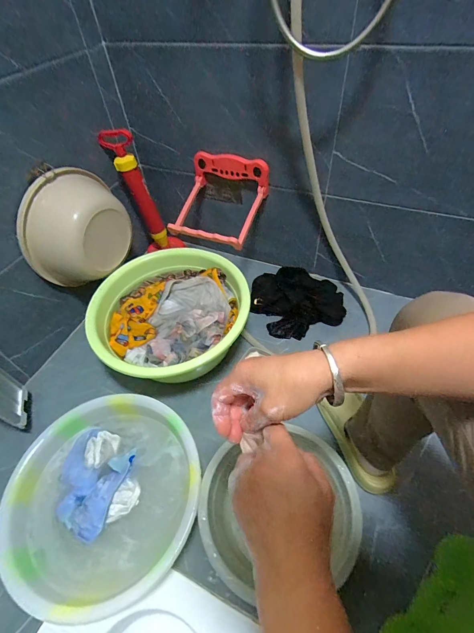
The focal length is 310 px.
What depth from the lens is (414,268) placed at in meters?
0.891

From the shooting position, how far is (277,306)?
3.111 ft

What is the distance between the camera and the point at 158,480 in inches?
24.84

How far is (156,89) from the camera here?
83.1cm

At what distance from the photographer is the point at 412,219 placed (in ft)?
2.609

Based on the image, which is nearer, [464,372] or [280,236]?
[464,372]

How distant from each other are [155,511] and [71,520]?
155 millimetres

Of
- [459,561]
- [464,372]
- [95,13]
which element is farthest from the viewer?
[95,13]

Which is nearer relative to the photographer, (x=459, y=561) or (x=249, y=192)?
(x=459, y=561)

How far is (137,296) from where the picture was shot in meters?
0.867

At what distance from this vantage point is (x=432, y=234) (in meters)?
0.801

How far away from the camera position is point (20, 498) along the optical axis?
595 millimetres

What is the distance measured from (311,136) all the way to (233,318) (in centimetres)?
45.6

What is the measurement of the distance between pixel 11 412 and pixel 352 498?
0.745m

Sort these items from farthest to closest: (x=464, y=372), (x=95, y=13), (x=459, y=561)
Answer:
1. (x=95, y=13)
2. (x=459, y=561)
3. (x=464, y=372)

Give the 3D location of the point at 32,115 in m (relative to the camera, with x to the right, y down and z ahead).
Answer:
(-0.466, -0.457, 0.715)

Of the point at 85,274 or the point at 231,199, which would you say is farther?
the point at 231,199

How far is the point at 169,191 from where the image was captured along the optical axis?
3.570ft

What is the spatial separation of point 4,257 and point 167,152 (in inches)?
22.09

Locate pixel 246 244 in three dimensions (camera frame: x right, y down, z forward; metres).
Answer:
(0.033, -0.245, 1.061)

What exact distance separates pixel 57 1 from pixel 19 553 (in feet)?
3.708

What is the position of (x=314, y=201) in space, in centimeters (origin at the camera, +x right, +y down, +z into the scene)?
(21.4, -31.7, 86.8)

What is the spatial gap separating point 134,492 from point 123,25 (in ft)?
3.430
